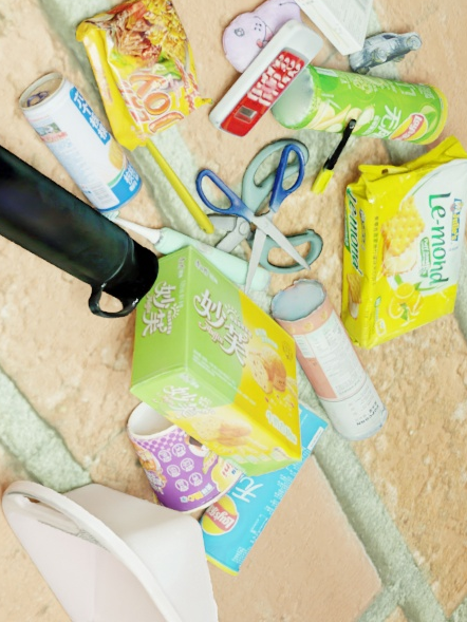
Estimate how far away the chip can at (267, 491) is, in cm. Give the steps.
Edges: (305, 404), (208, 560)
Actual span across the line of sight ≈ 21.6 cm
Apparent span = √((305 − 208)² + (560 − 404)²) = 184 px
Focal length ≈ 970 px
Depth = focal length × actual span ÷ apparent span = 970 × 21.6 ÷ 184 = 113.9 cm
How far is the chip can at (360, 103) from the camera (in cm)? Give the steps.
Edges: (282, 95), (447, 114)
Actual span across the line of sight ≈ 18.4 cm
Apparent span = √((447 − 282)² + (114 − 95)²) = 166 px
Depth = focal length × actual span ÷ apparent span = 970 × 18.4 ÷ 166 = 107.5 cm
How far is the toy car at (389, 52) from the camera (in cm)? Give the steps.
Edges: (349, 63), (419, 34)
Actual span across the line of sight ≈ 8.6 cm
Apparent span = √((419 − 349)² + (63 − 34)²) = 76 px
Depth = focal length × actual span ÷ apparent span = 970 × 8.6 ÷ 76 = 109.8 cm
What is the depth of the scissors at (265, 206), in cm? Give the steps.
Edges: (282, 138), (282, 274)
Actual span across the line of sight ≈ 15.0 cm
Apparent span = 274 − 138 = 136 px
Depth = focal length × actual span ÷ apparent span = 970 × 15.0 ÷ 136 = 107.0 cm
